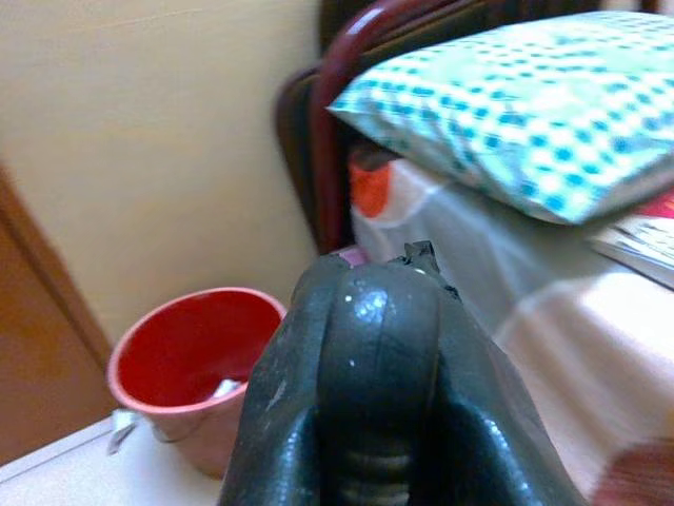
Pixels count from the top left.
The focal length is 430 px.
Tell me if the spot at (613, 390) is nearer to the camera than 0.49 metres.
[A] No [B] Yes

[B]

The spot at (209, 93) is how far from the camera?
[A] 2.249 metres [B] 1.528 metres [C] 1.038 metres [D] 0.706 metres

[D]

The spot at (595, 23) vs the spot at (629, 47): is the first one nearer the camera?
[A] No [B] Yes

[A]

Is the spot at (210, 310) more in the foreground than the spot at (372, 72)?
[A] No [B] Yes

[A]

